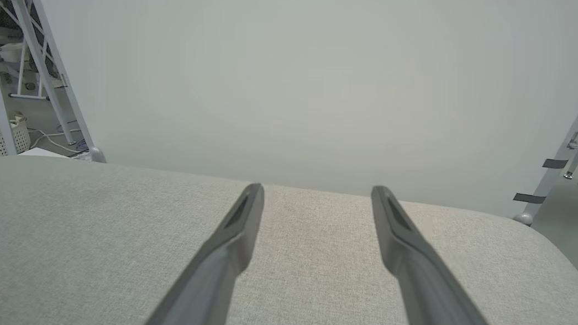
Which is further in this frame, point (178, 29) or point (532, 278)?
point (178, 29)

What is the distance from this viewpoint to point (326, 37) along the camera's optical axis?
0.52 metres

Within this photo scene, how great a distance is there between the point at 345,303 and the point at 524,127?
0.52 m

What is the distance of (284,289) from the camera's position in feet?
0.93

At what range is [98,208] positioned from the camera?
15.71 inches

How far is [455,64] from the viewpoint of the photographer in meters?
0.48

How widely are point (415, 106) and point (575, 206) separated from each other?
117.6 cm

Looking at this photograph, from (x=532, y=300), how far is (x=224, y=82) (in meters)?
0.64

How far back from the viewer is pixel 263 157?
0.71m

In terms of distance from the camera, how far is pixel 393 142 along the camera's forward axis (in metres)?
0.59

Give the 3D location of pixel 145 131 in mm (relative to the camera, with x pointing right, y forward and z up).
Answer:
(-393, 771, 84)

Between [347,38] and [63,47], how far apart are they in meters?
0.71

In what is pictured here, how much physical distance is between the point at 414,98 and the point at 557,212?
1079 mm

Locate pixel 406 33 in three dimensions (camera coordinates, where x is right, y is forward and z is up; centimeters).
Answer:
(21.4, 48.1, 23.5)

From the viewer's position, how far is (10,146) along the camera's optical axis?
1.14m

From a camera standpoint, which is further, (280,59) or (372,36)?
(280,59)

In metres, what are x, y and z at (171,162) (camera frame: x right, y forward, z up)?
(-0.337, 0.804, 0.000)

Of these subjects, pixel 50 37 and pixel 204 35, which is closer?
pixel 204 35

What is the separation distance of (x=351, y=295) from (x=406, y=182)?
0.42m

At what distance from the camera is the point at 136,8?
1.961 ft

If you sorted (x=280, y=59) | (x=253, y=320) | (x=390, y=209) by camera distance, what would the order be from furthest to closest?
(x=280, y=59) > (x=253, y=320) > (x=390, y=209)

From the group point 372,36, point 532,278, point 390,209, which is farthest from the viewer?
point 372,36

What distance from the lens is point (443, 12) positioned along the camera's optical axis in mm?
449
